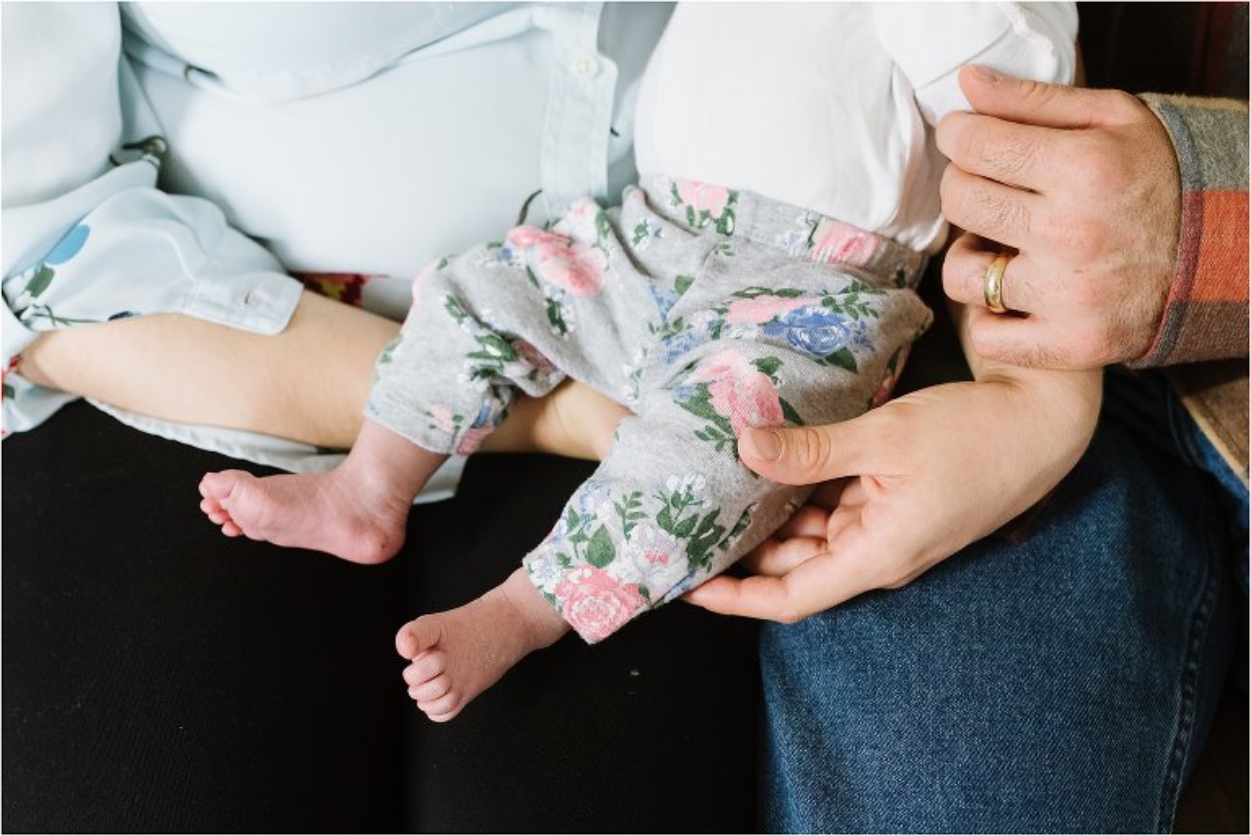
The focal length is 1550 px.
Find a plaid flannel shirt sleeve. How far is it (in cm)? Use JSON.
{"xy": [1206, 232], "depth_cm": 56.3}
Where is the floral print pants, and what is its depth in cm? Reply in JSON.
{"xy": [660, 354], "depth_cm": 61.2}
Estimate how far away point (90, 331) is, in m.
0.634
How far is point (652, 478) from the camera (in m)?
0.569
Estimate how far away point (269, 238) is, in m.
0.684
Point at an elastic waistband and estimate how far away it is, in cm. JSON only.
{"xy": [782, 228], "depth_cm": 61.5}
